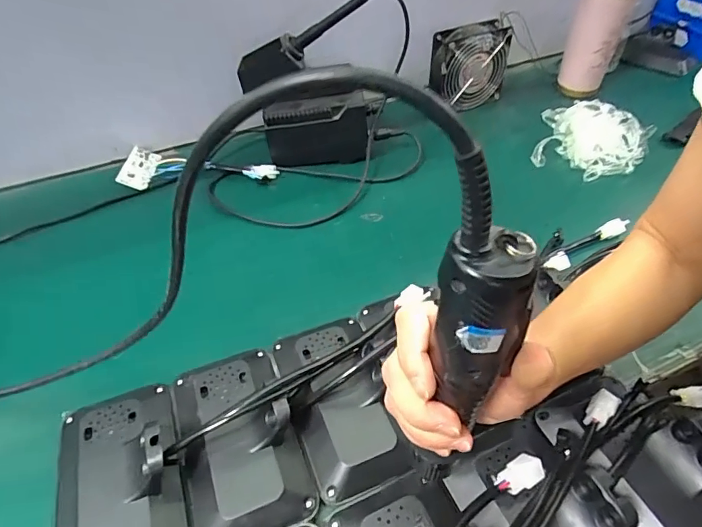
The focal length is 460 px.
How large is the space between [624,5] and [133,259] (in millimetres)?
763

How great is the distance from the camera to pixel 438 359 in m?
0.23

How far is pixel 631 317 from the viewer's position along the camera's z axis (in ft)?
1.07

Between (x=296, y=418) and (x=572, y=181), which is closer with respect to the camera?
(x=296, y=418)

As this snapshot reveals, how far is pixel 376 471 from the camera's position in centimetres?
35.5

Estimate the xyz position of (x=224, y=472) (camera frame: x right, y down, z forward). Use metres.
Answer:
(-0.098, 0.160, 0.354)

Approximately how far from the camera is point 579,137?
662 mm

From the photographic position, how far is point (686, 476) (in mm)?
336

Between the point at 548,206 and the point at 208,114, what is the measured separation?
1.642ft

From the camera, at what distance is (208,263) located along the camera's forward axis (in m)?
0.54

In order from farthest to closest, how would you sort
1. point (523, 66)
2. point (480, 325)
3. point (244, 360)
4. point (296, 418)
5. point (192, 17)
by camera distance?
point (523, 66) > point (192, 17) > point (244, 360) > point (296, 418) > point (480, 325)

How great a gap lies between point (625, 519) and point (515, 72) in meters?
0.77

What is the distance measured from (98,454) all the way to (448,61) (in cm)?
65.2

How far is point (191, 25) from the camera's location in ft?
1.65

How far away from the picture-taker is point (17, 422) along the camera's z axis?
50.0 centimetres

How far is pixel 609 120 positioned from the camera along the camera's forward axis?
0.67 meters

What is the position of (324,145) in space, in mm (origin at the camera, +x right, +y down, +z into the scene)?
(-37, -166, 649)

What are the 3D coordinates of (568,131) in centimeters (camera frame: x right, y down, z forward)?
(31.4, -19.1, 66.7)

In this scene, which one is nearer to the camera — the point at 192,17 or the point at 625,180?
the point at 192,17

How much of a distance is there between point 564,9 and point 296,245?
0.63 metres

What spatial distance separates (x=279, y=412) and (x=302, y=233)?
0.867 ft

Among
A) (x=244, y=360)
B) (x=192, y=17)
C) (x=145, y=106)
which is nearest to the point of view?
(x=244, y=360)

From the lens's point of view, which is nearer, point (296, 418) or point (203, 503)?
point (203, 503)
